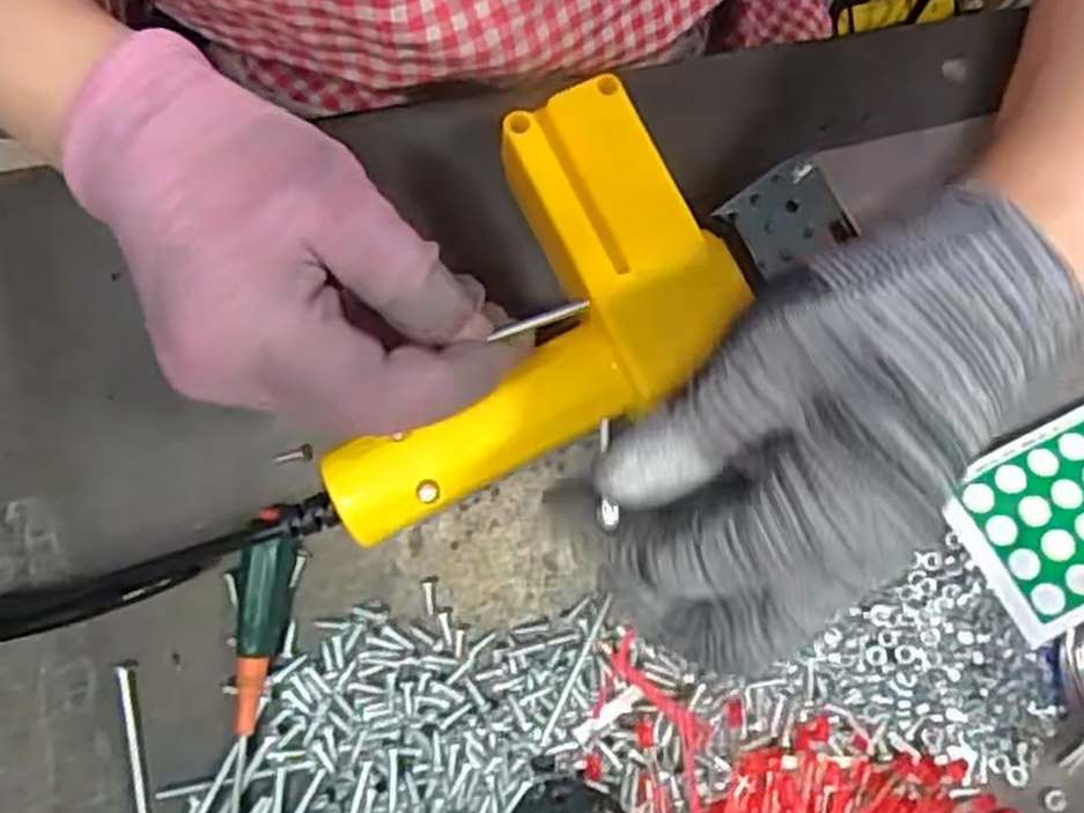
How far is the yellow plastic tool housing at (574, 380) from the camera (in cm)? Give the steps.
Edges: (321, 478), (738, 264)
Actual span ≈ 15.5 cm
Span in pixels = √((738 − 321)² + (478 − 264)²) = 469 px
Focal length ≈ 920 px
Depth = focal length × actual span ÷ span in pixels = 920 × 15.5 ÷ 469 = 30.4 cm
